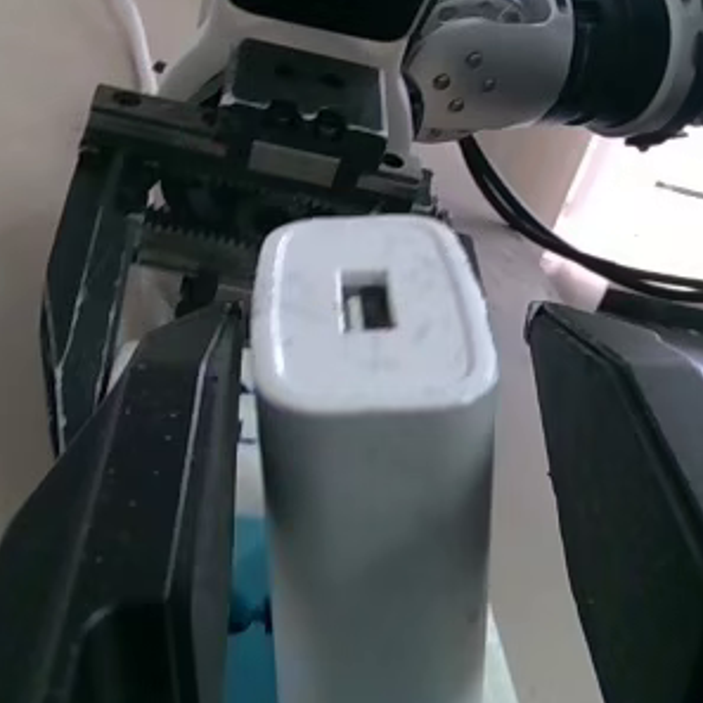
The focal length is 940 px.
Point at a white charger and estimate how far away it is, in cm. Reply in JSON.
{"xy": [375, 363], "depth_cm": 9.2}
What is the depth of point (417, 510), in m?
0.090
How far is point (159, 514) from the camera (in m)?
0.065
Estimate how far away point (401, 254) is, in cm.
11.3
